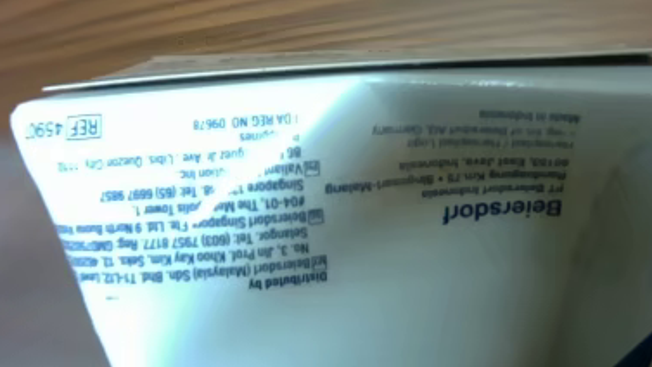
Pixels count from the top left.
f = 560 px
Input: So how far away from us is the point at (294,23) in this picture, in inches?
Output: The point at (294,23) sits about 13.4 in away.
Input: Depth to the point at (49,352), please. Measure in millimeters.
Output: Roughly 390 mm.
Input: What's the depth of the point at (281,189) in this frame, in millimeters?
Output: About 63 mm.
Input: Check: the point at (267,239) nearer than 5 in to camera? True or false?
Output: True.
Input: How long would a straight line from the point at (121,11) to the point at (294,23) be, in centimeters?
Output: Around 11.7 cm.
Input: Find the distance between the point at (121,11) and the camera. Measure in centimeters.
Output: 37.2 cm or so.
